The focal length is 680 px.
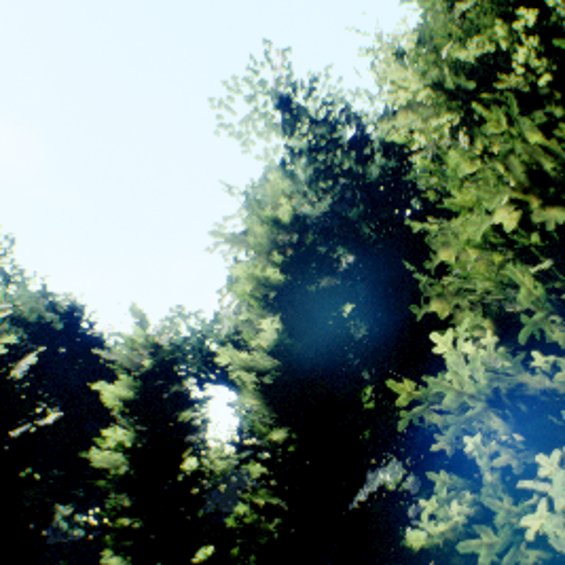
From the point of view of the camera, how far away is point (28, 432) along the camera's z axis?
2362 centimetres

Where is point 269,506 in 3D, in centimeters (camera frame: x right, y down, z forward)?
(-31, 706, 2081)

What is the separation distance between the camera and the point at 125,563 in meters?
20.8

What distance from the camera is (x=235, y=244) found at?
85.4 ft

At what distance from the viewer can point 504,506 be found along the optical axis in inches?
483

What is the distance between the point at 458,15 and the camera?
19304 mm

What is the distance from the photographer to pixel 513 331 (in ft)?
54.9

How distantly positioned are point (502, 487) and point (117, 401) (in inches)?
546

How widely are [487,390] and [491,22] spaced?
910 cm

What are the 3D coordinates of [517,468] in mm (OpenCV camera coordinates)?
(4691, 3726, 12568)

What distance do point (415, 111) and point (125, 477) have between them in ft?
46.5

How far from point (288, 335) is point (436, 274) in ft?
48.3

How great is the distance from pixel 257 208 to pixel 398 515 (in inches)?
478

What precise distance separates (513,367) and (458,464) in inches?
254

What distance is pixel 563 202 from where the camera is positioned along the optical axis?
13340 millimetres

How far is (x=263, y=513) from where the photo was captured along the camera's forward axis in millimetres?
21146

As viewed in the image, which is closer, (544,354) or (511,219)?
(511,219)

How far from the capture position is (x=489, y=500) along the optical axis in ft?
40.3

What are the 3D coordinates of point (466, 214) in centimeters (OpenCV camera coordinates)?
(477, -167, 1707)
